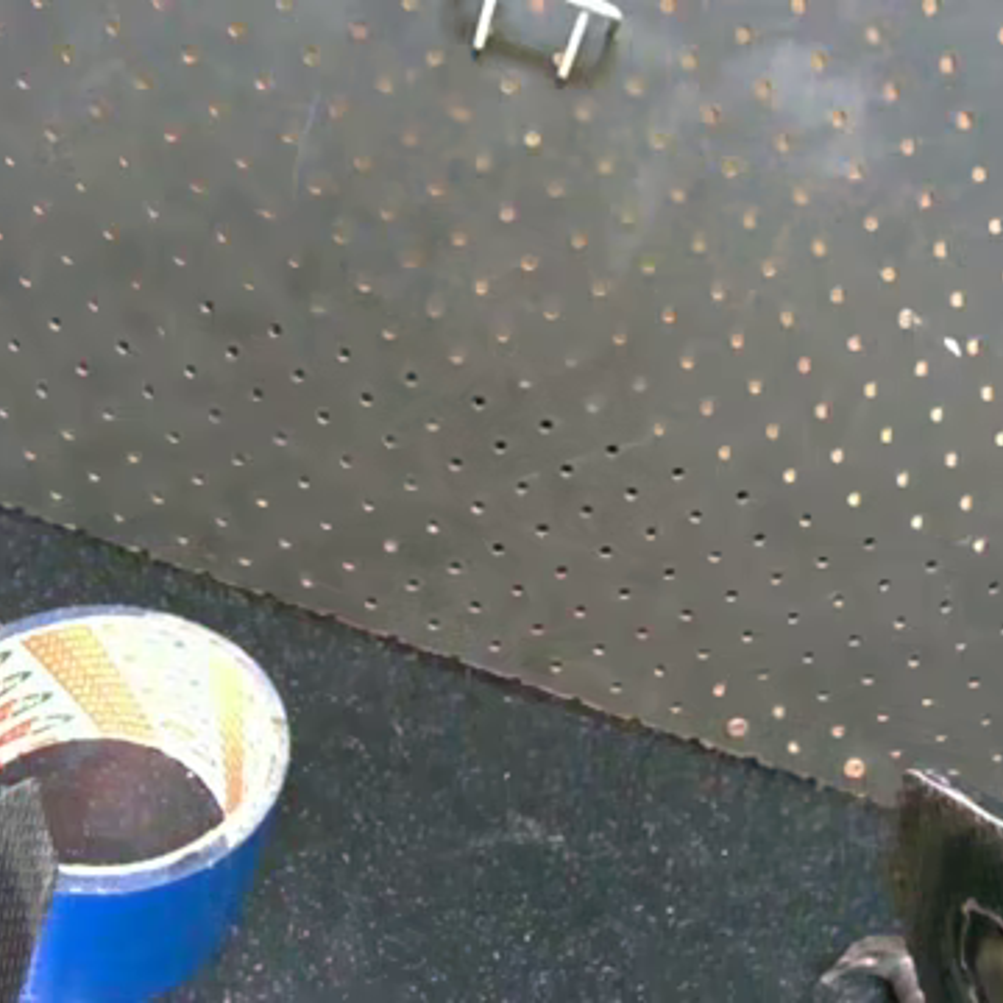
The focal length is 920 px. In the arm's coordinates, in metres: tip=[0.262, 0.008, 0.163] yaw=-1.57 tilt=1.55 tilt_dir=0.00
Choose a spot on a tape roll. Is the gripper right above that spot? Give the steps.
Tape roll: at (98, 781)
Going straight down, the gripper lands: below the image
Gap right in the image ≈ -0.066 m
Gap up in the image ≈ 0.121 m
Image right, in the arm's axes = (cos(yaw), sin(yaw)) = (cos(-1.57), sin(-1.57)) = (0.001, -1.000)
Image up, in the arm's axes = (-sin(yaw), cos(yaw)) = (1.000, 0.001)
Move = gap right × image right + gap up × image up = -0.066 × (0.001, -1.000) + 0.121 × (1.000, 0.001) = (0.121, 0.066) m
Target = tip + move = (0.262, 0.008) + (0.121, 0.066) = (0.383, 0.074) m
Distance to move = √(0.121² + 0.066²) = 0.138 m
Lined up (within 0.02 m)? 0.138 ≥ 0.02, so no
